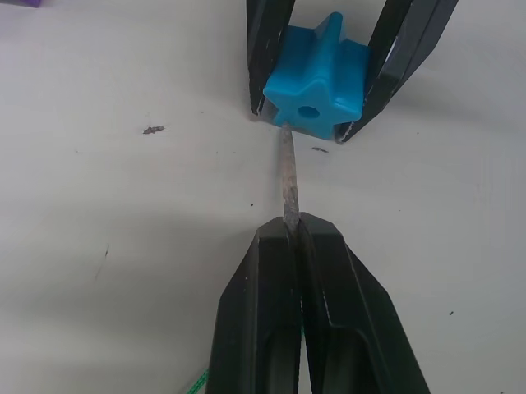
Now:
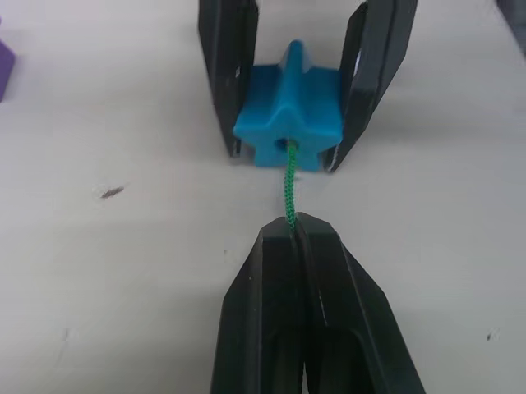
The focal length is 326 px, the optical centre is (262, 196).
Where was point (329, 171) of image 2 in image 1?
[341, 141]
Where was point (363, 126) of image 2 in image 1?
[380, 107]
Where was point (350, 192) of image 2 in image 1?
[353, 162]
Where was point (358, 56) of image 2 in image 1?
[394, 43]
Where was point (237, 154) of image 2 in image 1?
[260, 111]
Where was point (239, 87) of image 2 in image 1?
[276, 47]
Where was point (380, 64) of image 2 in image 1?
[410, 53]
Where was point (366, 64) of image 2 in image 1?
[398, 51]
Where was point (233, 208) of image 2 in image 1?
[248, 159]
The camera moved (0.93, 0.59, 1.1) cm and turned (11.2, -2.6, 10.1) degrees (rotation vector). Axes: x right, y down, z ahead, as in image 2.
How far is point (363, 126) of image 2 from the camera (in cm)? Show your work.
Same point in image 1: (380, 107)
Lens distortion: small
With the camera's turn undone = (380, 107) rotated by (-11.2, 2.6, -10.1) degrees = (380, 152)
Disparity in y = 152 - 126 = 26 px
Pixels from centre = 152 - 196 = -44 px
Depth = (focal length · move down - pixels from centre · move ahead) / disparity = (326 · 0.59 - (-44) · 1.1) / 26 = (192.34 - (-48.4)) / 26 = 240.74 / 26 = 9.3 cm
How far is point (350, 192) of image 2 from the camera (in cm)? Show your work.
Same point in image 1: (353, 162)
Lens distortion: small
With the camera's turn undone = (353, 162) rotated by (-11.2, 2.6, -10.1) degrees = (367, 209)
Disparity in x = 367 - 350 = 17 px
Pixels from centre = 367 - 262 = 105 px
Depth = (focal length · move right - pixels from centre · move ahead) / disparity = (326 · 0.93 - 105 · 1.1) / 17 = (303.18 - 115.5) / 17 = 187.68 / 17 = 11.0 cm
